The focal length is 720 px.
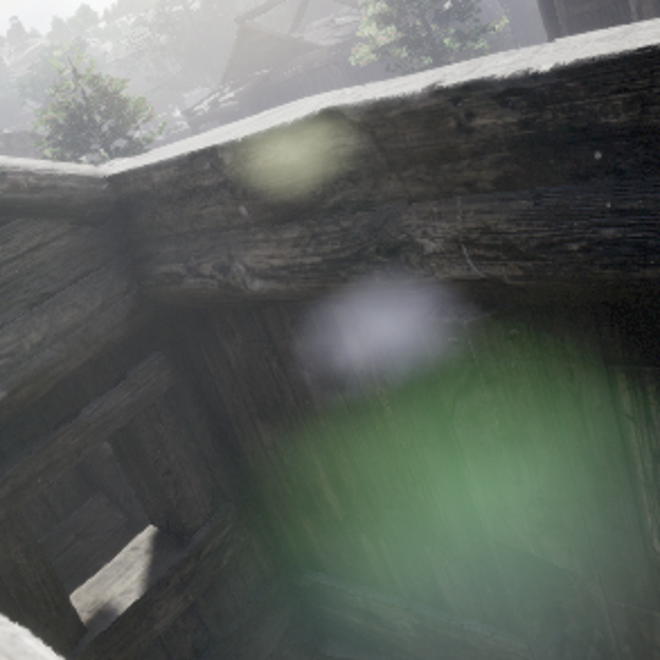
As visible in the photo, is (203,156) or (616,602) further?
(616,602)

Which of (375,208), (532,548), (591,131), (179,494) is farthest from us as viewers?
(179,494)

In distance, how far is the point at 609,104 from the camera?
1926 millimetres

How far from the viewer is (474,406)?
9.55 feet

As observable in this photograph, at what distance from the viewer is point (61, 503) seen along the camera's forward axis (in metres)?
6.42

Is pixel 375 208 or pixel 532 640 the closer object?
pixel 375 208

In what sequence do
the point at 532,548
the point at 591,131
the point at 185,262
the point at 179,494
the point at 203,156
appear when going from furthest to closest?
the point at 179,494
the point at 185,262
the point at 532,548
the point at 203,156
the point at 591,131

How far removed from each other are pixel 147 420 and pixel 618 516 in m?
2.48

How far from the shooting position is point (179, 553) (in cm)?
445

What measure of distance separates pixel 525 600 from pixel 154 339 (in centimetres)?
233

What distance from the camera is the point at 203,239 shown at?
3.37 meters

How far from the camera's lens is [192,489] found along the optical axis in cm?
447

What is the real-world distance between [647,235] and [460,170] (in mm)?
617

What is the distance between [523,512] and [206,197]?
6.26 ft

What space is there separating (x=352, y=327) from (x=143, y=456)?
1.70m

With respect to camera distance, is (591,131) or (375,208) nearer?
(591,131)

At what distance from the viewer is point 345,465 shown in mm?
3974

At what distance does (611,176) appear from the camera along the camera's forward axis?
2.06 metres

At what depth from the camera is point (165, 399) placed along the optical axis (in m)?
4.23

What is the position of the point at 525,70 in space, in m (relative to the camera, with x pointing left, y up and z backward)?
(-0.57, 0.75, -1.99)

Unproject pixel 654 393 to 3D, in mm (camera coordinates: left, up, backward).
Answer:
(-1124, -202, -2553)

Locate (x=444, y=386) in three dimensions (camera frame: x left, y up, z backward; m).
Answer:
(-0.46, -0.21, -2.98)

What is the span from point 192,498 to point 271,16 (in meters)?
55.5
